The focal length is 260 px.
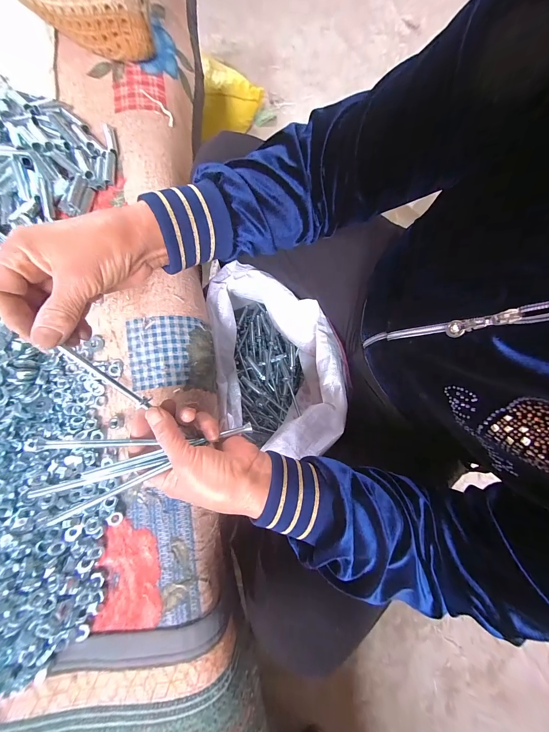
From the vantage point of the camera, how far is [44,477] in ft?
0.840

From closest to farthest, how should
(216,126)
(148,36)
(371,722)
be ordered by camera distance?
(148,36), (371,722), (216,126)

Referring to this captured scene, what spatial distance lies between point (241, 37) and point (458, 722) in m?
2.404

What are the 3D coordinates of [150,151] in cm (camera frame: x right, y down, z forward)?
(-16.7, -28.9, 35.0)

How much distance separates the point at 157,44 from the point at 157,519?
66.1 cm

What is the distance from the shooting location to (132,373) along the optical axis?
29.8 cm

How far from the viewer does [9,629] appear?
22.9cm

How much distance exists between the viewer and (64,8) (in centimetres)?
33.4

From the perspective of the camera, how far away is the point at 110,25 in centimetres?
34.4

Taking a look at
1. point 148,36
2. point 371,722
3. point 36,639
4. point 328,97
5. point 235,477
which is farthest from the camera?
point 328,97

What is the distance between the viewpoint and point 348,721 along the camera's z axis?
0.710 meters

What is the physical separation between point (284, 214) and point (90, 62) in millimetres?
424

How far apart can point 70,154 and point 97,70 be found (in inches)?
6.64

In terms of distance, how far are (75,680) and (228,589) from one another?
15.2cm

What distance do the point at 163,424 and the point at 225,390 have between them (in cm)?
16.5

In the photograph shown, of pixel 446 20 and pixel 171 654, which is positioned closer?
pixel 171 654

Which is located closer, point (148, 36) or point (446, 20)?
point (148, 36)

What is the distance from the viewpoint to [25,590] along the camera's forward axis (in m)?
0.234

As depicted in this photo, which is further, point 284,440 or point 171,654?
point 284,440

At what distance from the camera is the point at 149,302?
0.311 metres

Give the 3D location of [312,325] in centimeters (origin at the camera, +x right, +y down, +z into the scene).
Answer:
(6.6, -7.2, 45.9)

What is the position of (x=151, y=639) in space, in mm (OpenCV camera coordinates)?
(-116, 258, 245)

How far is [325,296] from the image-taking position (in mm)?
415
